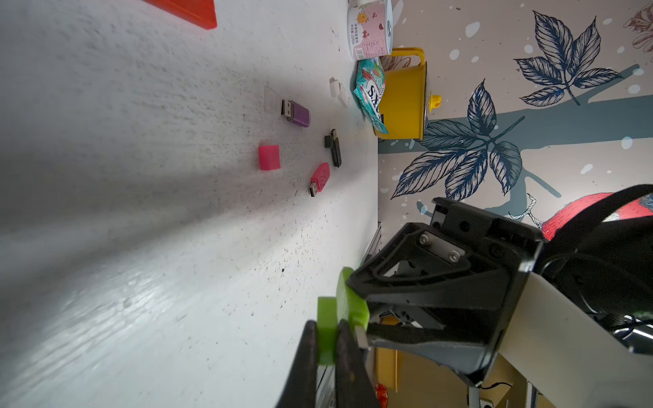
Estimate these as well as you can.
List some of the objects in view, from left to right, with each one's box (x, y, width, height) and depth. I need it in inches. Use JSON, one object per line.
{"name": "pink cube", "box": [259, 145, 22, 26], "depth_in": 7.0}
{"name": "purple usb flash drive", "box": [281, 100, 29, 28], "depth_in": 8.4}
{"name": "pink usb flash drive", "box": [309, 162, 21, 35], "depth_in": 10.4}
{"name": "teal snack bag", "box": [353, 57, 35, 77], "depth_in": 16.4}
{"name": "yellow pot", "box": [375, 48, 66, 92], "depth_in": 20.8}

